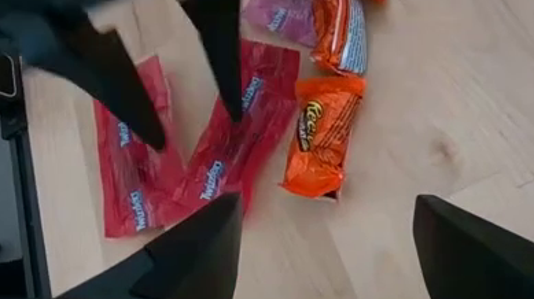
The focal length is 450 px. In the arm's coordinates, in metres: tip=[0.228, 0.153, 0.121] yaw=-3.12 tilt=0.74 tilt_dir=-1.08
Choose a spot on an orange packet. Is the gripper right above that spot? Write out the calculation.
Orange packet: pixel (330, 95)
Where the gripper would land: (407, 236)
Gap right in the picture ≈ -0.033 m
Gap up in the picture ≈ 0.074 m
Picture right, in the arm's axes = (cos(yaw), sin(yaw)) = (cos(-3.12), sin(-3.12)) = (-1.000, -0.022)
Picture up, in the arm's axes = (-sin(yaw), cos(yaw)) = (0.022, -1.000)
Move = gap right * picture right + gap up * picture up = -0.033 * (-1.000, -0.022) + 0.074 * (0.022, -1.000) = (0.035, -0.073) m
Target = tip + move = (0.228, 0.153) + (0.035, -0.073) = (0.263, 0.080) m
Distance to move = sqrt(0.035^2 + (-0.073)^2) = 0.081 m
Lined up (within 0.02 m)? 0.081 >= 0.02, so no
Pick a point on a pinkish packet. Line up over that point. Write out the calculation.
Pinkish packet: pixel (277, 10)
Where the gripper would land: (407, 236)
Gap right in the picture ≈ -0.071 m
Gap up in the picture ≈ 0.143 m
Picture right, in the arm's axes = (cos(yaw), sin(yaw)) = (cos(-3.12), sin(-3.12)) = (-1.000, -0.022)
Picture up, in the arm's axes = (-sin(yaw), cos(yaw)) = (0.022, -1.000)
Move = gap right * picture right + gap up * picture up = -0.071 * (-1.000, -0.022) + 0.143 * (0.022, -1.000) = (0.074, -0.141) m
Target = tip + move = (0.228, 0.153) + (0.074, -0.141) = (0.302, 0.012) m
Distance to move = sqrt(0.074^2 + (-0.141)^2) = 0.159 m
Lined up already (within 0.02 m)? 0.159 >= 0.02, so no
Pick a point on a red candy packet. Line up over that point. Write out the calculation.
Red candy packet: pixel (235, 146)
Where the gripper would land: (407, 236)
Gap right in the picture ≈ -0.095 m
Gap up in the picture ≈ 0.053 m
Picture right, in the arm's axes = (cos(yaw), sin(yaw)) = (cos(-3.12), sin(-3.12)) = (-1.000, -0.022)
Picture up, in the arm's axes = (-sin(yaw), cos(yaw)) = (0.022, -1.000)
Move = gap right * picture right + gap up * picture up = -0.095 * (-1.000, -0.022) + 0.053 * (0.022, -1.000) = (0.096, -0.051) m
Target = tip + move = (0.228, 0.153) + (0.096, -0.051) = (0.324, 0.102) m
Distance to move = sqrt(0.096^2 + (-0.051)^2) = 0.109 m
Lined up already (within 0.02 m)? 0.109 >= 0.02, so no
